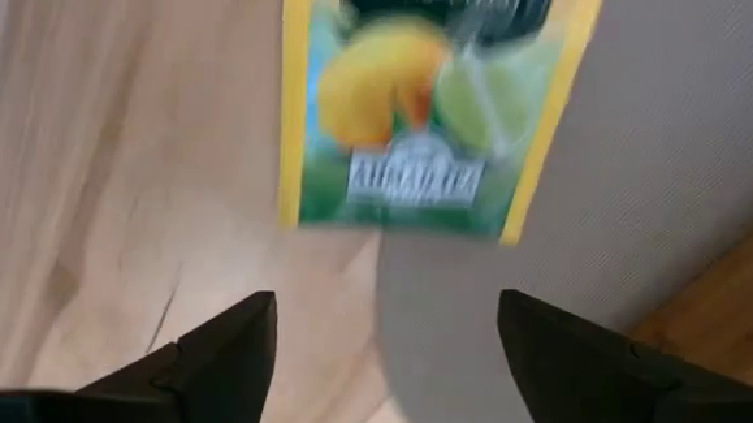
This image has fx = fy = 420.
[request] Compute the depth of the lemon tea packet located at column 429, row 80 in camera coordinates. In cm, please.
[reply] Looks like 8.9 centimetres.
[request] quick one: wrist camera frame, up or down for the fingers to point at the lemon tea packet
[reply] The gripper should go up.
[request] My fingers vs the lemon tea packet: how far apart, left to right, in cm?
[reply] Just about 0.6 centimetres right.
